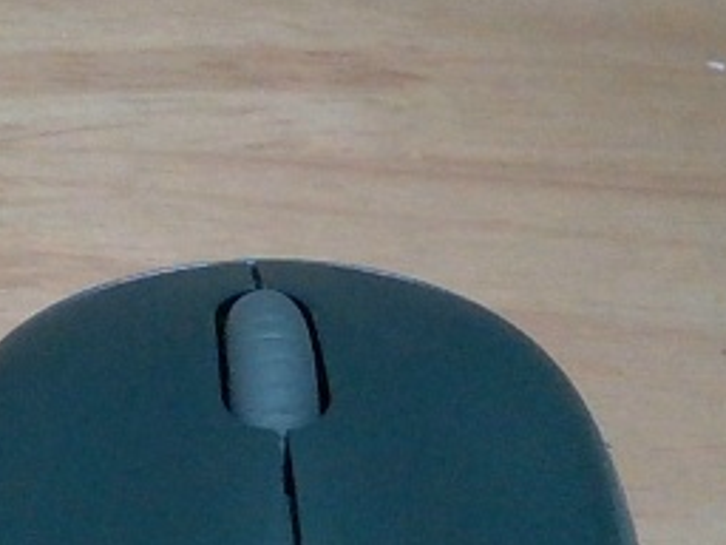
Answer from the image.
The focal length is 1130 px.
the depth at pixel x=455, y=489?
8.6 cm

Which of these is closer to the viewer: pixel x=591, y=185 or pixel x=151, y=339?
pixel x=151, y=339

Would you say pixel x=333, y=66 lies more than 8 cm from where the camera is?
yes

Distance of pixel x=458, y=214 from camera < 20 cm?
yes

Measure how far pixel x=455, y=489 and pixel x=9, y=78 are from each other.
11.0 cm

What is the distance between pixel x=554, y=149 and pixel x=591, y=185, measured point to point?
0.9 cm

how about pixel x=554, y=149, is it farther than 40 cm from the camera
no

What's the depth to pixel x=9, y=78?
16.7 cm

